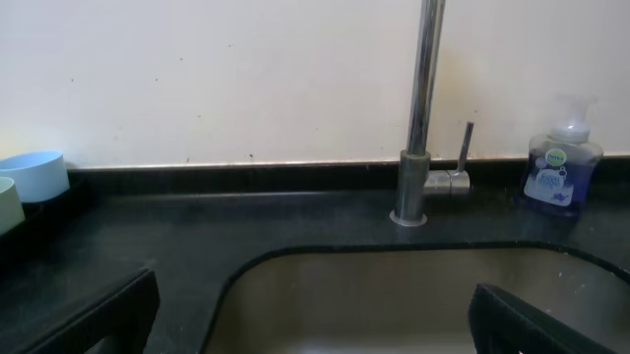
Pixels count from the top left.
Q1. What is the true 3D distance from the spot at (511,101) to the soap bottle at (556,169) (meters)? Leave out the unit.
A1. 0.118

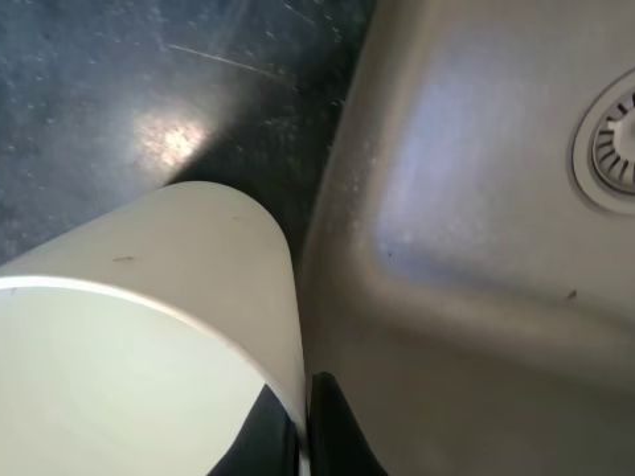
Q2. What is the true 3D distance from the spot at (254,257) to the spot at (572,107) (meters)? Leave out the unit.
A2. 0.097

